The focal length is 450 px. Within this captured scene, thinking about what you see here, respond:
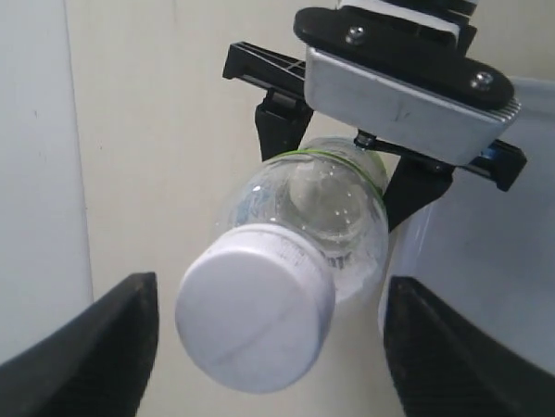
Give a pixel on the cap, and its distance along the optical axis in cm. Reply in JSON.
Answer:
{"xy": [256, 313], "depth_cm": 9.8}

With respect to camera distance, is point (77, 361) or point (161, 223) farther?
point (161, 223)

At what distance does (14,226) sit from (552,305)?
16.65 inches

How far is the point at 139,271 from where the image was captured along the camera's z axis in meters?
0.437

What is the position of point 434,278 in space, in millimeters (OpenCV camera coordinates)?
(105, 47, 311)

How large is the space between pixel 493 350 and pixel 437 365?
11 mm

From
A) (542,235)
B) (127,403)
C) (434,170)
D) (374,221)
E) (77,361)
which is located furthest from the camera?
(542,235)

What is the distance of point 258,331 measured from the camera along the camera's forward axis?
9.9 centimetres

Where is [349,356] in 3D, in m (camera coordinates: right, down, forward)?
(0.053, 0.108, 0.343)

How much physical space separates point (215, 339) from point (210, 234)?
300 millimetres

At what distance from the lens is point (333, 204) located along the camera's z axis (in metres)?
0.148

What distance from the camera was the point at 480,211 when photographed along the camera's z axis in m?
0.297

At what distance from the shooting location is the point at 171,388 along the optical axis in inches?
16.55

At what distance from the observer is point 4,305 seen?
0.398 metres

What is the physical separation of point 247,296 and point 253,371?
0.017 m

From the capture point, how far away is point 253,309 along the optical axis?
9.8cm

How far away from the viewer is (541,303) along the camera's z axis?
28.3cm
